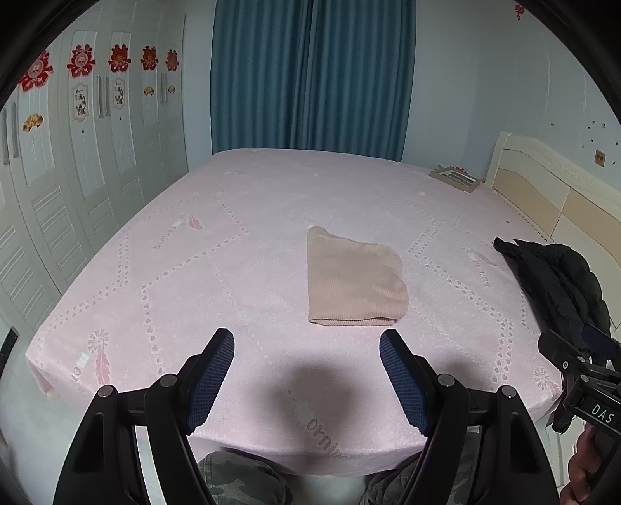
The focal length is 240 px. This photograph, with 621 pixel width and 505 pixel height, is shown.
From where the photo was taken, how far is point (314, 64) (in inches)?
59.82

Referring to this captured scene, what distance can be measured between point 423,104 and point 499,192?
1.12m

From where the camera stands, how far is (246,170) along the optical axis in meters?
1.17

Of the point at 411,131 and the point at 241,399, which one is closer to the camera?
the point at 241,399

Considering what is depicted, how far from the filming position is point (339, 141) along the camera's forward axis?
6.692 ft

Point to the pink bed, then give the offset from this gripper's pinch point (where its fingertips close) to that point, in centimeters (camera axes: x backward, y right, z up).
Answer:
(194,280), offset (-38.8, -26.3, 1.1)

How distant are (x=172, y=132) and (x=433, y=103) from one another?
260.1 centimetres

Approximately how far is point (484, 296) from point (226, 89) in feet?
8.12

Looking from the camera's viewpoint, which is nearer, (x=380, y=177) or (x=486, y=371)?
(x=486, y=371)

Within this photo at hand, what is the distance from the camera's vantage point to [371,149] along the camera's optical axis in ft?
6.78

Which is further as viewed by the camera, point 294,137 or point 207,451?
point 294,137

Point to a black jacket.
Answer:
[559,284]

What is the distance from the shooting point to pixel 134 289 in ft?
1.56

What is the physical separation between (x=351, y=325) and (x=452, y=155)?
252.1cm

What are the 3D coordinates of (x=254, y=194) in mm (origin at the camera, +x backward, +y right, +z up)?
(-913, -211, 304)

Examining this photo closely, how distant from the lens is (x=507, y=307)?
1.641 feet

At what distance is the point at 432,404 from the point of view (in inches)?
2.47

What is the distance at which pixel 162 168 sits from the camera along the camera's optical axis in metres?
1.80

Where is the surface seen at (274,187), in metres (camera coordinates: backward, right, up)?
(-0.974, -0.137, 0.350)
